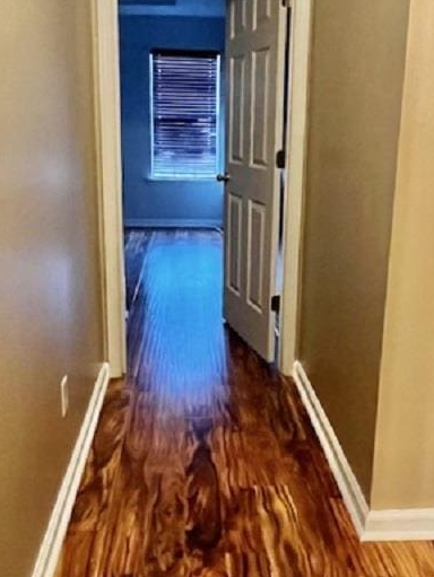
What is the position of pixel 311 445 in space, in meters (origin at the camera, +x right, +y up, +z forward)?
(0.39, -0.64, 2.69)

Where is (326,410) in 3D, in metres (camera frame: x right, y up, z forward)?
(0.45, -0.50, 2.70)

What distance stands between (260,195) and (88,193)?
102cm

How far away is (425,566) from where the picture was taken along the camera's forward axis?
200 centimetres

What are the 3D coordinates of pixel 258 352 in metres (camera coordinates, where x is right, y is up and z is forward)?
(0.23, -0.35, 3.61)

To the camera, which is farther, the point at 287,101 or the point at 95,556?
the point at 287,101

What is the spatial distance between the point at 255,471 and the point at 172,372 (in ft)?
3.31

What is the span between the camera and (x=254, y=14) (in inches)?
133

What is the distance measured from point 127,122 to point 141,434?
207 inches

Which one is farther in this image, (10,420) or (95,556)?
(95,556)

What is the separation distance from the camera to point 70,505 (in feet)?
7.29

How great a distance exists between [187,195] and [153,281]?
2678 mm

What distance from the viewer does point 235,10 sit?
3.68 meters

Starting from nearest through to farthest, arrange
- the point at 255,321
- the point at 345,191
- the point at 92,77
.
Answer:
the point at 345,191 < the point at 92,77 < the point at 255,321

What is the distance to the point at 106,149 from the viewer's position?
3.01 meters

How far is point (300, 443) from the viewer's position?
2714 mm

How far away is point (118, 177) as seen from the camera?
10.1 ft

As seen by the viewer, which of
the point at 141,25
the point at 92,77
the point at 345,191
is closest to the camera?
the point at 345,191

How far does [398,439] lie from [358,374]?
0.86 ft

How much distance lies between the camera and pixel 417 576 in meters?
1.96

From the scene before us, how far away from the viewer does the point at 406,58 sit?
1745mm

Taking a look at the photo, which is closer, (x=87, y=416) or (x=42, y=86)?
(x=42, y=86)

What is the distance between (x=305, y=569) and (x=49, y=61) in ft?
5.61
